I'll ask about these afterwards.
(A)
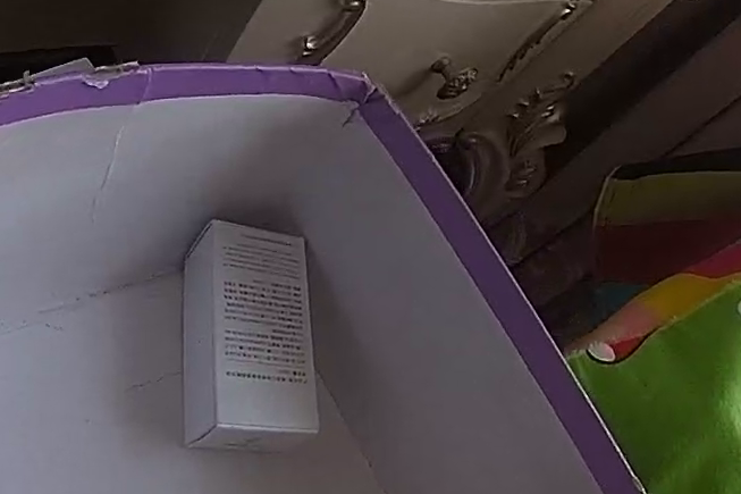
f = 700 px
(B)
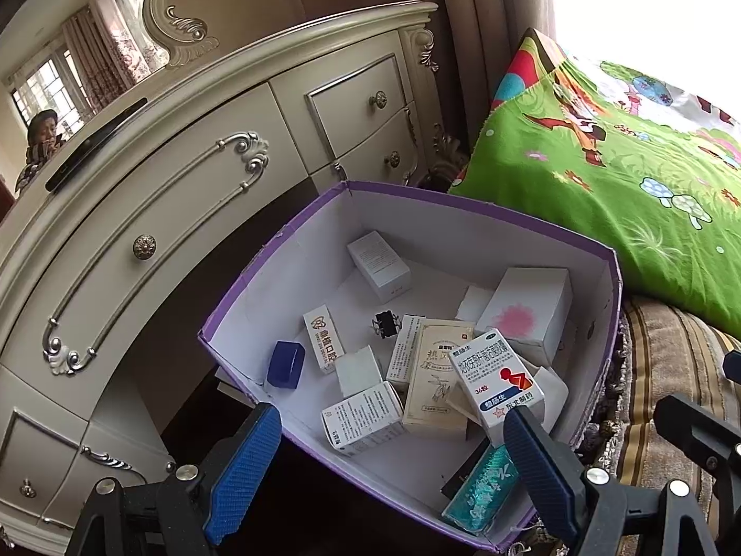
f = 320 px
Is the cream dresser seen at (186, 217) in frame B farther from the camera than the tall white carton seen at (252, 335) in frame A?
yes
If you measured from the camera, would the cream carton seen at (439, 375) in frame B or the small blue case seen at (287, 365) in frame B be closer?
the cream carton
